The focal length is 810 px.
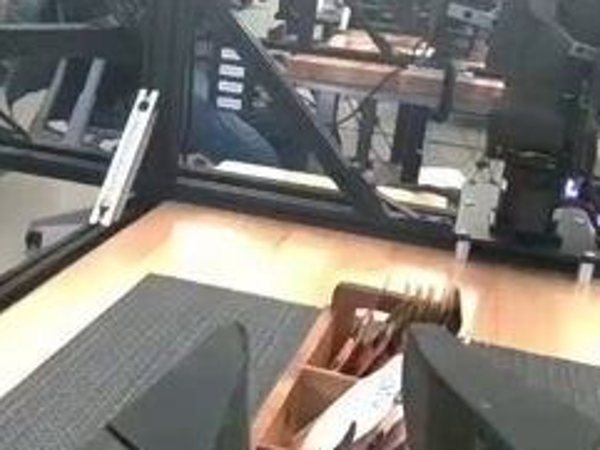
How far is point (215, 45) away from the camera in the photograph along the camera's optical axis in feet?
2.50

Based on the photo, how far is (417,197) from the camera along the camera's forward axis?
0.86 m

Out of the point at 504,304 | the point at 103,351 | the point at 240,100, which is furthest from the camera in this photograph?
the point at 240,100

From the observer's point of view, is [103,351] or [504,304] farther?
[504,304]

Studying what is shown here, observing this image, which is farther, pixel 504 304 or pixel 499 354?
pixel 504 304

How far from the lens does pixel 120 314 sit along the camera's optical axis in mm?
545

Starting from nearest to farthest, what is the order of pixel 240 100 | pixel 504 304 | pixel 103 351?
pixel 103 351
pixel 504 304
pixel 240 100

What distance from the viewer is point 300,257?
70.5cm

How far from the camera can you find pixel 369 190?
2.515ft

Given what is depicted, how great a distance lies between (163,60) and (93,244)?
194 millimetres

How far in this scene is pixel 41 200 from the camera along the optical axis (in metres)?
3.18

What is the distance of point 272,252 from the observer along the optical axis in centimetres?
71.1

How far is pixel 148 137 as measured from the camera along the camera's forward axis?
78.0 cm

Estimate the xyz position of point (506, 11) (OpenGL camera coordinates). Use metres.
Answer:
(0.146, 0.152, -0.593)

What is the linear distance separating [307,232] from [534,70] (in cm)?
26.9

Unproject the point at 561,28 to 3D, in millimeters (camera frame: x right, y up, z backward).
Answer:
(186, 141, -601)

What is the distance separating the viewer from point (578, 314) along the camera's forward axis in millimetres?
652

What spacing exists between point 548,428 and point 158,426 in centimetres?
3.6

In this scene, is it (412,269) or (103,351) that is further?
(412,269)

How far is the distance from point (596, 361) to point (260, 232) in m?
0.32

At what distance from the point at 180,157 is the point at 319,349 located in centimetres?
40.9

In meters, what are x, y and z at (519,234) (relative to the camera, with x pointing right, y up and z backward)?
(0.196, -0.009, -0.750)

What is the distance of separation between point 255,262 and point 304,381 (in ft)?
0.92
